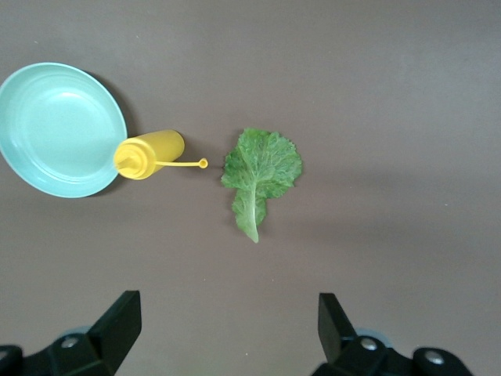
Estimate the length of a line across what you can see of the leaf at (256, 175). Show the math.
Physical size ≈ 13.9 cm
Opposite edges: (234, 211), (281, 136)
Size in the image = √((281 - 234)² + (211 - 136)²) = 89 px
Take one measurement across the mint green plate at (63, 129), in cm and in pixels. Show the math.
Physical size ≈ 19.8 cm
Opposite edges: (63, 64), (63, 197)
Size in the image = 197 - 64 = 133 px
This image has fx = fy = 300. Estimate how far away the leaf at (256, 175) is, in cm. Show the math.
Distance from the camera = focal length · physical size / size in the image = 300 · 13.9 / 89 = 46.9 cm
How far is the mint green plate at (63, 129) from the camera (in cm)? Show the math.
Distance from the camera = focal length · physical size / size in the image = 300 · 19.8 / 133 = 44.7 cm
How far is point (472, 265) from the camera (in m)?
0.520
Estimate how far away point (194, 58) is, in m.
0.439
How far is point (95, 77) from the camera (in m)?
0.449
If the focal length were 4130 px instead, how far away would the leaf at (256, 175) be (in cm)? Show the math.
Distance from the camera = focal length · physical size / size in the image = 4130 · 13.9 / 89 = 645.0 cm
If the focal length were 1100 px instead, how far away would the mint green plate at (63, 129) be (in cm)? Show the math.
Distance from the camera = focal length · physical size / size in the image = 1100 · 19.8 / 133 = 163.8 cm
